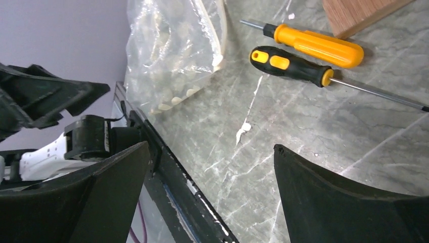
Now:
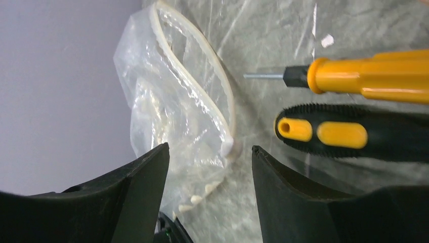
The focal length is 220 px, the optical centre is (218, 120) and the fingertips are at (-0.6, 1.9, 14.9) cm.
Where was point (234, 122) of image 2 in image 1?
[224, 49]
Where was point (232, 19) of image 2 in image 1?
out of view
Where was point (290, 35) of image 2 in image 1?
[275, 5]
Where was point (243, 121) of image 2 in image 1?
[228, 51]
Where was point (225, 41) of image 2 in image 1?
out of view
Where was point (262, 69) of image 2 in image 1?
[252, 20]
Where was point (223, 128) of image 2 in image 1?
[217, 50]
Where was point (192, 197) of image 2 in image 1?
[174, 98]
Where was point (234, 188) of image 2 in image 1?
[209, 95]
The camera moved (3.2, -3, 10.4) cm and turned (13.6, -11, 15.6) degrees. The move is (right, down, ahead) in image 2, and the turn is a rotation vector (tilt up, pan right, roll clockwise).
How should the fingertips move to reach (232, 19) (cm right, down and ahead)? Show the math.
In image 1: out of view, so can't triangulate
Depth by eye: about 19.5 cm
Right of the camera = (x - centre x) * depth / focal length = (232 - 218) * 19.5 / 220 = 1.2 cm
Down from the camera = (y - centre y) * depth / focal length = (19 - 120) * 19.5 / 220 = -9.0 cm
From the fingertips = (right, down, depth) - fingertips = (1.2, -9.0, 19.5) - (-0.6, 1.9, 14.9) = (1.8, -10.9, 4.6) cm
Is that point where the fingertips would close? no
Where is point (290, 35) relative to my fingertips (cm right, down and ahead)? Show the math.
In image 1: (275, 5)
Lens distortion: small, but there's too little parallax to triangulate reliably
Depth by eye: about 13.8 cm
Right of the camera = (x - centre x) * depth / focal length = (290 - 218) * 13.8 / 220 = 4.5 cm
Down from the camera = (y - centre y) * depth / focal length = (35 - 120) * 13.8 / 220 = -5.3 cm
From the fingertips = (right, down, depth) - fingertips = (4.5, -5.3, 13.8) - (-0.6, 1.9, 14.9) = (5.1, -7.2, -1.1) cm
Is that point where the fingertips would close? no
